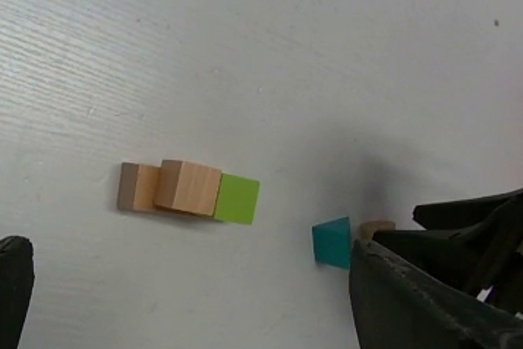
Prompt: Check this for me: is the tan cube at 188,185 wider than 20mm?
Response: yes

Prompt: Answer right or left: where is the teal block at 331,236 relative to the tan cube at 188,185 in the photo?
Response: right

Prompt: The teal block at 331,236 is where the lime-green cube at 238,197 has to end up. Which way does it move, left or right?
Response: right

